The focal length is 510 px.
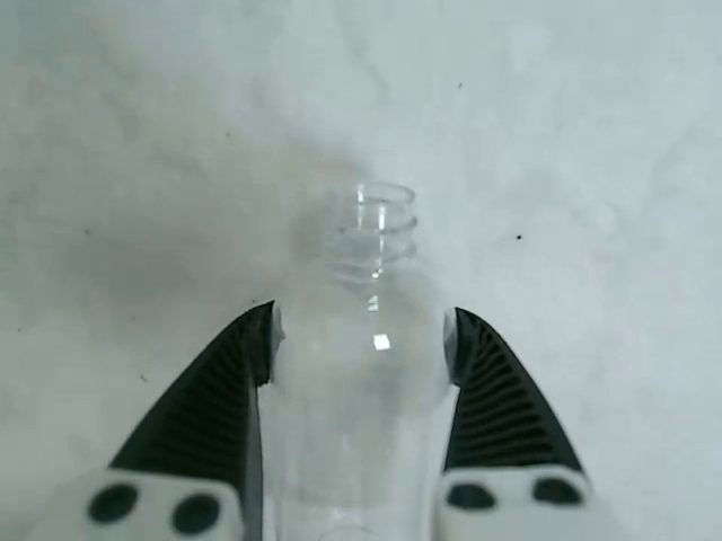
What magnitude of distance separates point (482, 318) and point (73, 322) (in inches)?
4.44

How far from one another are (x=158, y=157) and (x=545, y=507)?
4.40 inches

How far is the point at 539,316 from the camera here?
137 millimetres

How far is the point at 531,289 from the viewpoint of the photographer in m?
0.134

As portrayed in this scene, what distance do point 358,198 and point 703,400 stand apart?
11.5 cm

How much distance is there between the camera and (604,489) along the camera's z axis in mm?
157

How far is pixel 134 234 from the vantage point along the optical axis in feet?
0.436

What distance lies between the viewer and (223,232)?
0.132 metres

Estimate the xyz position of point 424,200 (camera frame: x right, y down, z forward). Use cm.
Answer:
(1.3, -1.8, 12.5)

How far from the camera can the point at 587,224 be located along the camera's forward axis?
5.00 inches

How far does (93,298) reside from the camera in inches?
5.49

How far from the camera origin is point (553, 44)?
112 millimetres

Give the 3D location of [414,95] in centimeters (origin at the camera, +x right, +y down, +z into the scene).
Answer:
(1.0, -4.0, 11.7)

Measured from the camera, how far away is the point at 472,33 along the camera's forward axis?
112mm

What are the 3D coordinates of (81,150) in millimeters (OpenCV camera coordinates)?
(-71, -30, 125)

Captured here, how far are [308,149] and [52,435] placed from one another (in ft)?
0.387

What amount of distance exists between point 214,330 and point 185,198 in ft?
0.123

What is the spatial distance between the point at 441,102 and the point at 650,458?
12.2 cm
